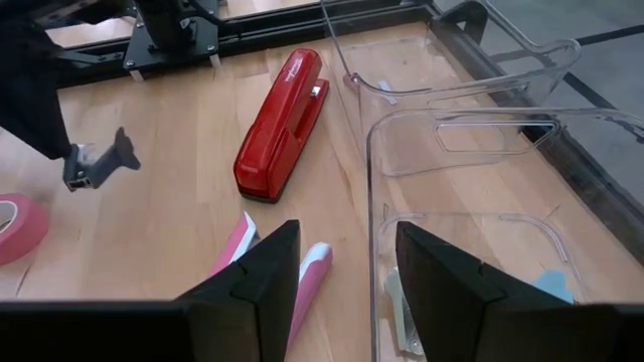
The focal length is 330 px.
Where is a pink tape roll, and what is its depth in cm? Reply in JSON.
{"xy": [23, 215], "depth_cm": 28.0}
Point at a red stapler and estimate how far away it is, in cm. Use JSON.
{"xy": [278, 134], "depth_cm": 28.9}
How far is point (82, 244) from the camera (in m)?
0.287
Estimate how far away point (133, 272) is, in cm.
26.7
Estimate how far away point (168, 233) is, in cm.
28.8
